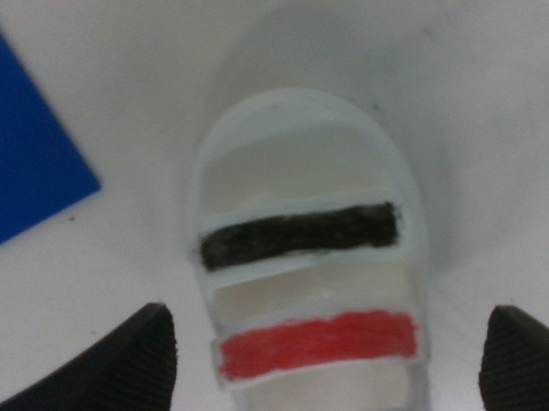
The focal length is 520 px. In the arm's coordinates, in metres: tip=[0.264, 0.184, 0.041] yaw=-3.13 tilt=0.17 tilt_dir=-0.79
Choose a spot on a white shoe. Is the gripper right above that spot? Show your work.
White shoe: at (308, 263)
Spot straight below the gripper: (329, 342)
Error right in the picture ≈ -0.004 m
Error up in the picture ≈ 0.020 m
Picture right, in the arm's axes = (cos(yaw), sin(yaw)) = (cos(-3.13), sin(-3.13)) = (-1.000, -0.012)
Picture up, in the arm's axes = (-sin(yaw), cos(yaw)) = (0.012, -1.000)
Move = error right × picture right + error up × picture up = -0.004 × (-1.000, -0.012) + 0.020 × (0.012, -1.000) = (0.004, -0.020) m
Target = tip + move = (0.264, 0.184) + (0.004, -0.020) = (0.268, 0.164) m
Distance to move = √(0.004² + (-0.020)²) = 0.02040 m
Lined up (within 0.02 m)? 0.02040 ≥ 0.02, so no
